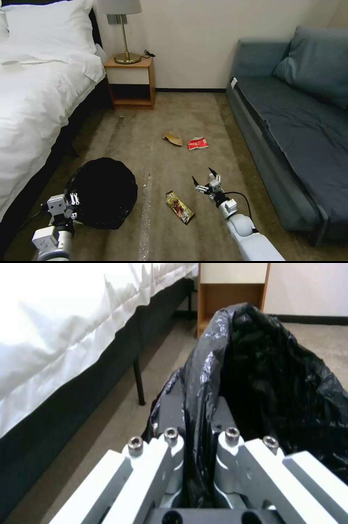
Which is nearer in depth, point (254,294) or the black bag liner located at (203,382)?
The black bag liner located at (203,382), I think.

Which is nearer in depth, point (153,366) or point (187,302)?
Point (153,366), I think.

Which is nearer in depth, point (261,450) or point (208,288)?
Point (261,450), I think.

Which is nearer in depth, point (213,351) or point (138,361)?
Point (213,351), I think.

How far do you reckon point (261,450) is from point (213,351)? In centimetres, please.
5.5 centimeters

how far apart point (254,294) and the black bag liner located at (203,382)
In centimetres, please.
Straight line: 140.3 centimeters.

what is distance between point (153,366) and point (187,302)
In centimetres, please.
Best guess: 74.0 centimeters.

